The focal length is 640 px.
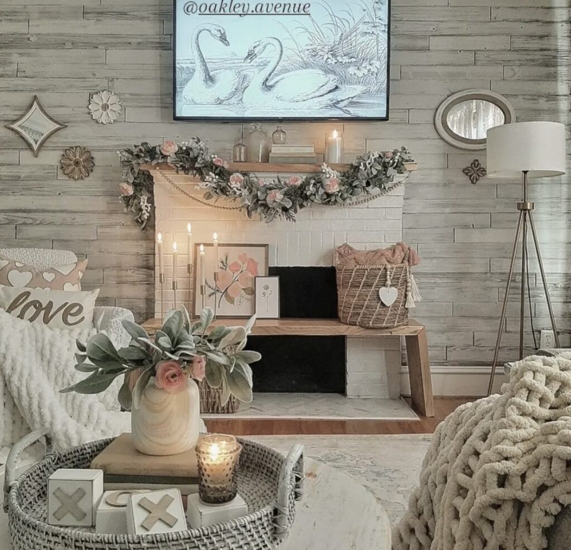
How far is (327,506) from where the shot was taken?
4.23 feet

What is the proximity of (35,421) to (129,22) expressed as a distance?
8.68ft

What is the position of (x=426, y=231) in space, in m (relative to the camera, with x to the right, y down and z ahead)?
(0.88, -0.27, 3.97)

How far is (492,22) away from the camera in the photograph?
12.9 feet

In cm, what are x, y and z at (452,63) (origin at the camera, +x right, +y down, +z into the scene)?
(103, -131, 394)

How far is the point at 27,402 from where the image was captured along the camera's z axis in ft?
7.68

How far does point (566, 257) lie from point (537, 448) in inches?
122

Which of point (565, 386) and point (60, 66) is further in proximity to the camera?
point (60, 66)

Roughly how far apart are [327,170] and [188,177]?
32.7 inches

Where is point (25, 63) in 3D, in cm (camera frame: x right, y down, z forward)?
(-160, -130, 393)

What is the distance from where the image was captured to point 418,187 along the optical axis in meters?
3.96

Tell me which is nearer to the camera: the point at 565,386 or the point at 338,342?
the point at 565,386

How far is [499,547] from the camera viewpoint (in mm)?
1170

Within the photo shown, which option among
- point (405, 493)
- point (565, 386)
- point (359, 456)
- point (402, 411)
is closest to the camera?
point (565, 386)

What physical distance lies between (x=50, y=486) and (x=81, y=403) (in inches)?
47.6

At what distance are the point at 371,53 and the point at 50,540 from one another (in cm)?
343

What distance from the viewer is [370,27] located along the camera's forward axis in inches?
151

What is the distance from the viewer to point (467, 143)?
3921mm

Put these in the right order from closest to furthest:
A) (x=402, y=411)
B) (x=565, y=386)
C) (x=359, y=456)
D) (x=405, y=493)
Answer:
(x=565, y=386)
(x=405, y=493)
(x=359, y=456)
(x=402, y=411)

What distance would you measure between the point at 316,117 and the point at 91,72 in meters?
1.42

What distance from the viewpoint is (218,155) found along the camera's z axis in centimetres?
395

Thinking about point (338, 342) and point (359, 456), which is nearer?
point (359, 456)

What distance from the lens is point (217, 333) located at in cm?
136
